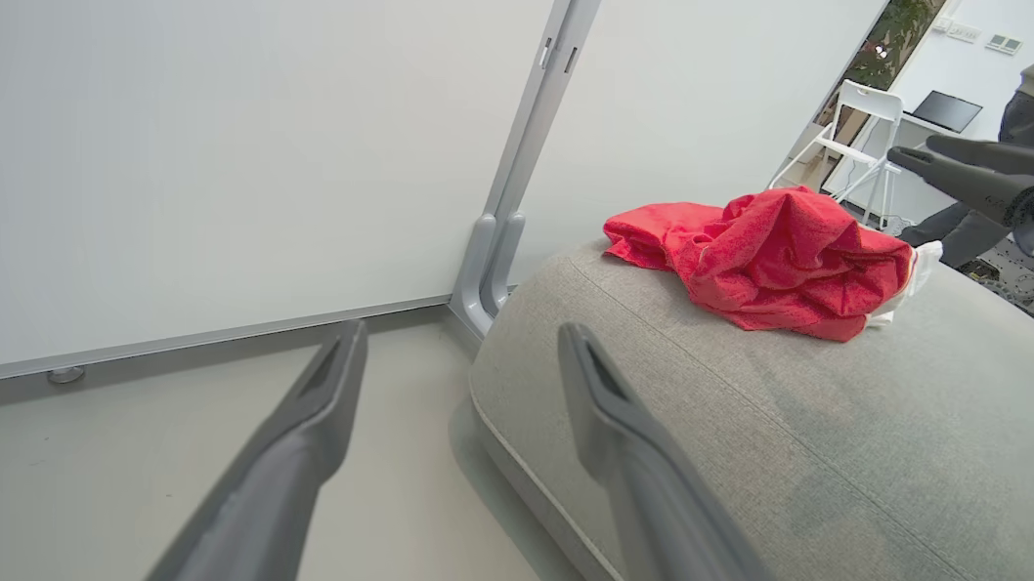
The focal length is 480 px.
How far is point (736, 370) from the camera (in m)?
0.392
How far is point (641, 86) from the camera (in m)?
0.787
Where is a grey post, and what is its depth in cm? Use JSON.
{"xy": [516, 189], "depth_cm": 77.4}
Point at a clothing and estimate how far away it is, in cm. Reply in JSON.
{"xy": [760, 259], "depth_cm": 40.1}
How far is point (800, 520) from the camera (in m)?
0.334
